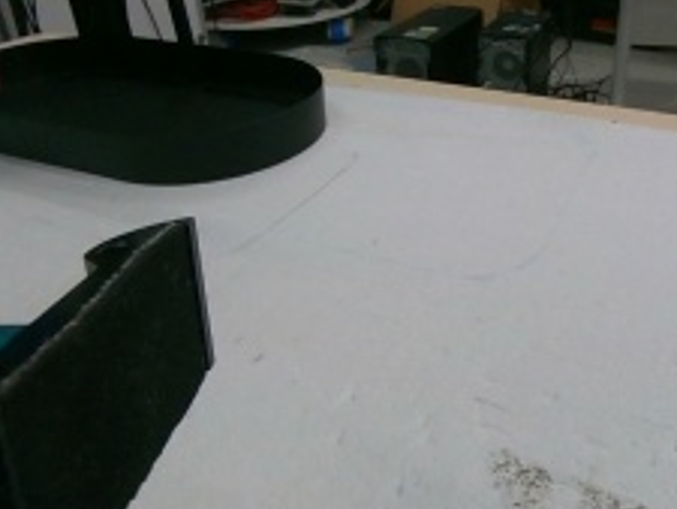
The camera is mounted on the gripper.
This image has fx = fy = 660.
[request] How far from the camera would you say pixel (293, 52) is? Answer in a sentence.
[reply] The camera is 2.81 m from pixel (293, 52).
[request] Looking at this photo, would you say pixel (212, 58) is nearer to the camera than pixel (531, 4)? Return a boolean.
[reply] true
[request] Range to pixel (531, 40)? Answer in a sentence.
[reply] It's 1.71 m away.
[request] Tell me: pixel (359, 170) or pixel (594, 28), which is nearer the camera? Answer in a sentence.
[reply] Pixel (359, 170) is in front.
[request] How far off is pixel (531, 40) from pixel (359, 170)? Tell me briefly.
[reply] Roughly 1.52 m.
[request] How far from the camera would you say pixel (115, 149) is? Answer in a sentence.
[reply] It's roughly 0.39 m from the lens.
